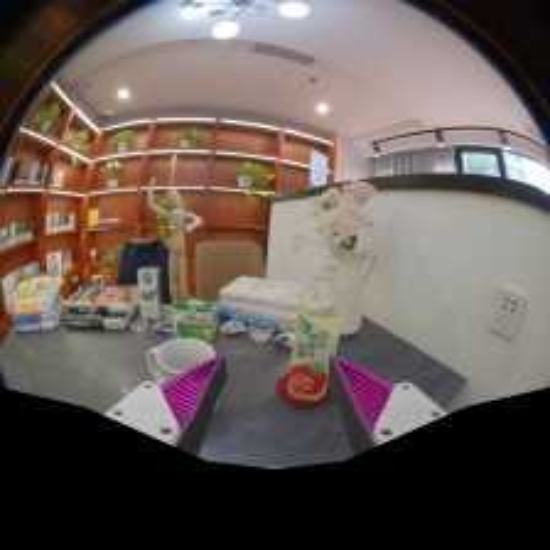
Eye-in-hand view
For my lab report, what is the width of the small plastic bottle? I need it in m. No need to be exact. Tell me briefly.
0.05 m, roughly.
